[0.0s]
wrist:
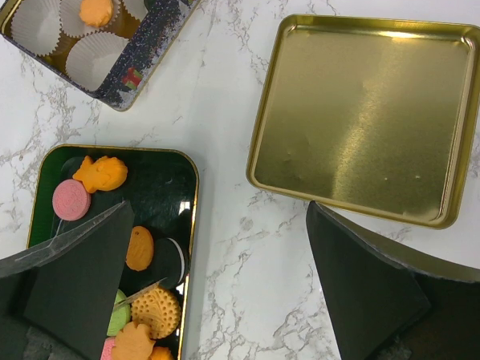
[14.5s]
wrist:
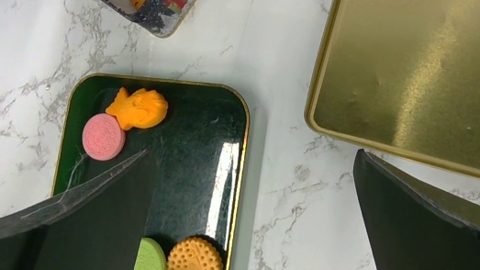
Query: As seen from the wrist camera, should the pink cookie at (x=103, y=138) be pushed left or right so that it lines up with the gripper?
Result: Right
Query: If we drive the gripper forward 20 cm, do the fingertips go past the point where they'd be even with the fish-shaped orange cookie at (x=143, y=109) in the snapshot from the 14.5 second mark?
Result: Yes
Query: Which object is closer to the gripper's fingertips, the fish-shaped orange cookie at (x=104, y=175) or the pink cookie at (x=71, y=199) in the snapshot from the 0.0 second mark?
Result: The fish-shaped orange cookie
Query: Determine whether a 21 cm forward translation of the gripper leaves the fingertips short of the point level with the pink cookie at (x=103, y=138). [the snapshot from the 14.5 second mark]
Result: No
